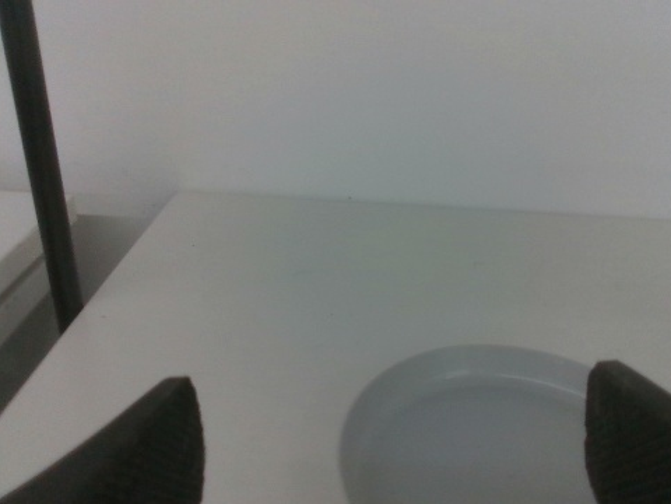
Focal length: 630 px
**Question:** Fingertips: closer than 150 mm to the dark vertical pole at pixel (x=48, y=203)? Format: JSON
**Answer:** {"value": false}

